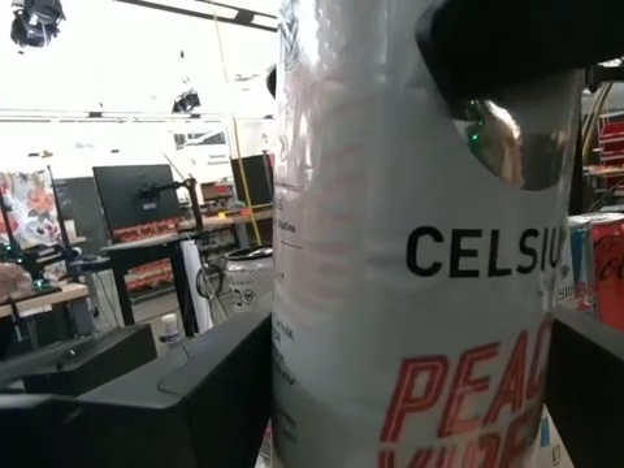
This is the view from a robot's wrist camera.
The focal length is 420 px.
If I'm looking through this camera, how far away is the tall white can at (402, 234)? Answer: Somewhere near 6.6 cm.
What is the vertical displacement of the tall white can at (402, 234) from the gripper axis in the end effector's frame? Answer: I'd say 3.3 cm up.
